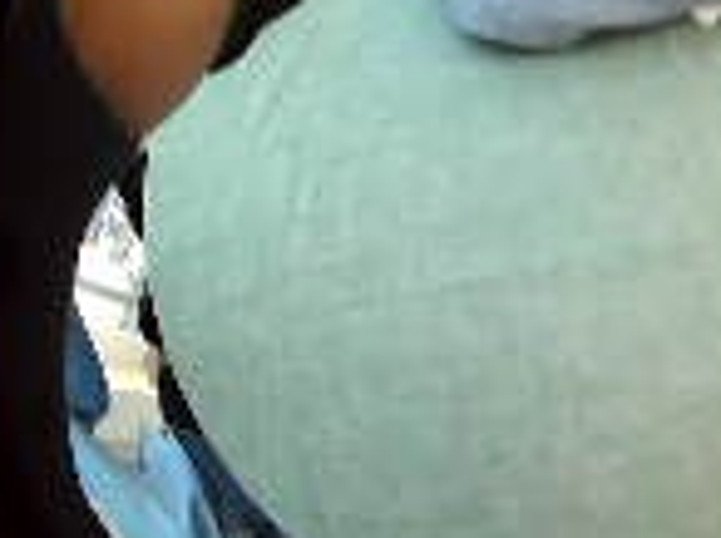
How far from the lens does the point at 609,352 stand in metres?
0.125

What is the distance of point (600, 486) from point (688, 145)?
0.147m

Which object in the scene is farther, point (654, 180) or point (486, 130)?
point (486, 130)

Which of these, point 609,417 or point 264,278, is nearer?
point 609,417

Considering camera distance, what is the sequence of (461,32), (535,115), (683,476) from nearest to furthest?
(683,476)
(535,115)
(461,32)

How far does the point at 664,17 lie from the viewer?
12.4 centimetres

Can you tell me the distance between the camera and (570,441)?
0.126 metres

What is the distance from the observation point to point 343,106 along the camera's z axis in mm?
220

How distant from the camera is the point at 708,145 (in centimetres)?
11.7

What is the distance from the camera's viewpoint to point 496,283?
152 millimetres

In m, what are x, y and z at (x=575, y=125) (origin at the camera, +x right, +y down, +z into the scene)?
(0.089, -0.063, 0.151)

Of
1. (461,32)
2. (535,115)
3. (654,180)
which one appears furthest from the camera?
(461,32)

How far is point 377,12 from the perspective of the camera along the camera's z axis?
0.237 metres

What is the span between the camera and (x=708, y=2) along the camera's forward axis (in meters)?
0.110

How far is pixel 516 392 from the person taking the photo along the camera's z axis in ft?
0.458

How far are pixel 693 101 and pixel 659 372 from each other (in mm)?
126

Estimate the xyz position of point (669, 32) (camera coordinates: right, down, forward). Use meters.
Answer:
(0.142, -0.123, 0.136)

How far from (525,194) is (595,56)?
0.083 meters

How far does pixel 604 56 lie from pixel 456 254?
121 mm

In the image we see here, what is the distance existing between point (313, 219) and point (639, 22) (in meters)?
0.184

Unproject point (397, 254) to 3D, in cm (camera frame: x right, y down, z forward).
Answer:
(1.6, -0.6, 17.7)

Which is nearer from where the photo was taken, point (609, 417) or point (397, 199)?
point (609, 417)

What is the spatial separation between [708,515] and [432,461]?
106 millimetres
